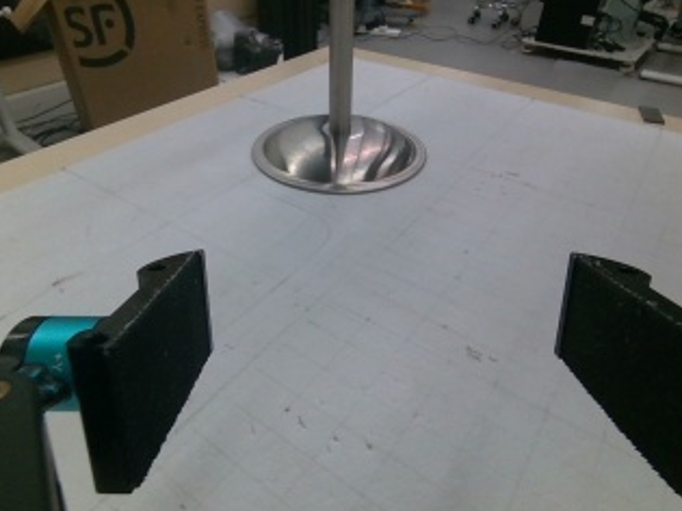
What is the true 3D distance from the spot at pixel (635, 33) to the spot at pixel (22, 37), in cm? Approximately 353.6 cm
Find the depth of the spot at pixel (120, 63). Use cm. Approximately 167.7 cm
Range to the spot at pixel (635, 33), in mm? Approximately 3044 mm
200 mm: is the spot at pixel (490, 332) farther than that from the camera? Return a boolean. True
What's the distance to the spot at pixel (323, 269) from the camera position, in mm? Approximately 286 mm
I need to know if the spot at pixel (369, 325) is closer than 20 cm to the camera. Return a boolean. False
